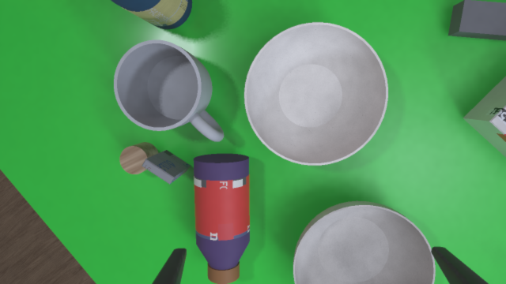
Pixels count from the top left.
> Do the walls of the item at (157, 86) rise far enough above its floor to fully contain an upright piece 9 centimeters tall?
No.
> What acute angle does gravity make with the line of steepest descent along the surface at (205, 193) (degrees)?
67
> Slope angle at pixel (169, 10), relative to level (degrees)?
90
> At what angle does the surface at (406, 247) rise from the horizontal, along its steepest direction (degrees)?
46
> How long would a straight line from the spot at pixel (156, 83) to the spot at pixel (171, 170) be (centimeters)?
9
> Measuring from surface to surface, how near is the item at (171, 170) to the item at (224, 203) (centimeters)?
1
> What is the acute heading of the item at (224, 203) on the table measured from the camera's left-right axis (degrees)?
90
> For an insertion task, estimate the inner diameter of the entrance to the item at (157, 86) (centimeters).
7
